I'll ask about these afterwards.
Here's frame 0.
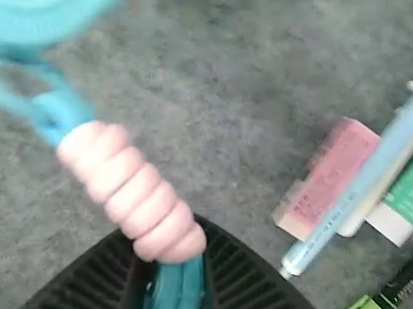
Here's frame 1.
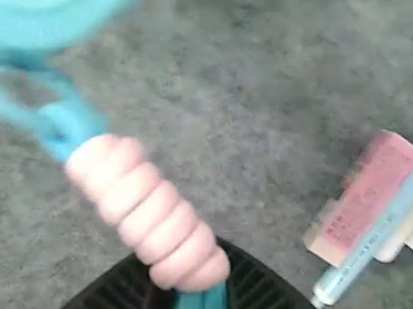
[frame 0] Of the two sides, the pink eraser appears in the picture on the right.
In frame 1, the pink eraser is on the right.
